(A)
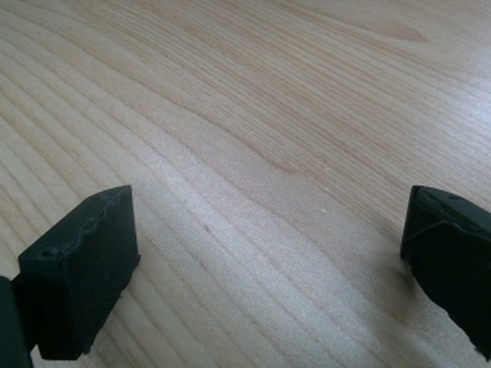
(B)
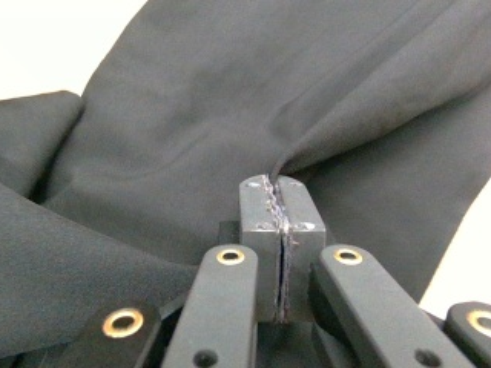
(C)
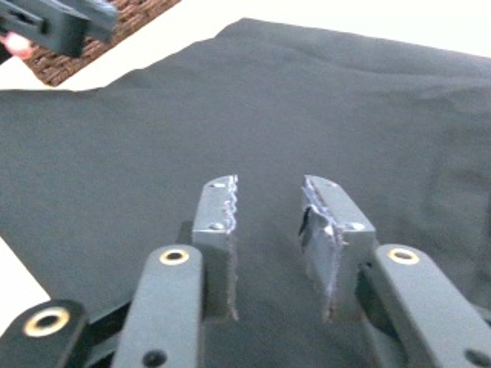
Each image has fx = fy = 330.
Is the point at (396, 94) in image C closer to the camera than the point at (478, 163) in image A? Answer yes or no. No.
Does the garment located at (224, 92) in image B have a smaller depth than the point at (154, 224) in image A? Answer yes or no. No.
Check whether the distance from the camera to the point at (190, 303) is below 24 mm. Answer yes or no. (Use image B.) No.
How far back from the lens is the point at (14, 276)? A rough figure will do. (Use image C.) 226 mm.
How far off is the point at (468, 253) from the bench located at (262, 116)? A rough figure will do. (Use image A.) 81 mm.
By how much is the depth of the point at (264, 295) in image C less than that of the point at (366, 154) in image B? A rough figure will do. 22 mm.
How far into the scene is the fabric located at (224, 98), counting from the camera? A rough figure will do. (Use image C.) 225 mm.
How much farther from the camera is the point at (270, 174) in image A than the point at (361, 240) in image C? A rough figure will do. 40 mm.
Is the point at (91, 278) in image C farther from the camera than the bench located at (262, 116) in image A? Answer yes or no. Yes.
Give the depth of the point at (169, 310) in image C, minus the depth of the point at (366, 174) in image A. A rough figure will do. -60 mm.
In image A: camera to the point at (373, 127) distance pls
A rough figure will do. 124 mm.
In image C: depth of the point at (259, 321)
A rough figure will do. 130 mm.
